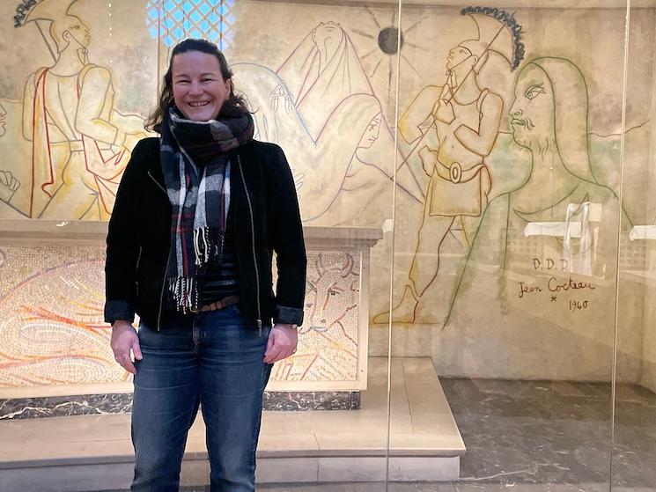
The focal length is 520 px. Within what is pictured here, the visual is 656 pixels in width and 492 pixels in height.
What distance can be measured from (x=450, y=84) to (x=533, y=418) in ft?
4.62

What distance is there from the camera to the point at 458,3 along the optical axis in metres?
2.14

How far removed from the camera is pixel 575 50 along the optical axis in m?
2.12

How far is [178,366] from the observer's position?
1155 mm

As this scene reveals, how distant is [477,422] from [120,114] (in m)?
1.94

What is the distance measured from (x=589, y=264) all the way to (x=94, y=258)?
1.97m

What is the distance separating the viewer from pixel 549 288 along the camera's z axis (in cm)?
216

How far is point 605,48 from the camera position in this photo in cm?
211

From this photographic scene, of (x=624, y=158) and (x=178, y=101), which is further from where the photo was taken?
(x=624, y=158)

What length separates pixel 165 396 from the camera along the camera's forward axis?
1.16 meters

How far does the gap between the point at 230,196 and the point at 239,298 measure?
0.23 m

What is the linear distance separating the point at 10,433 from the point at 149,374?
3.84 ft

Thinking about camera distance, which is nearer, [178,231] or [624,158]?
[178,231]

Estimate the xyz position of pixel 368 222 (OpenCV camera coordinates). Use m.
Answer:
(0.16, -0.10, 2.10)

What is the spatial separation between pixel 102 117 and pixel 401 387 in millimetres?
1653

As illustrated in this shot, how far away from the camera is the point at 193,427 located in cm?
199

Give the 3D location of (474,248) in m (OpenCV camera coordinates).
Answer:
(0.60, 0.01, 2.16)

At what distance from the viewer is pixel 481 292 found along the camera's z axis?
2.16 m

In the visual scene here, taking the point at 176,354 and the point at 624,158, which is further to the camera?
the point at 624,158

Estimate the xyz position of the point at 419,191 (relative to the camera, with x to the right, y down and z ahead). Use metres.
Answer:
(0.38, -0.22, 2.15)

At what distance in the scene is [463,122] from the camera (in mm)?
2141
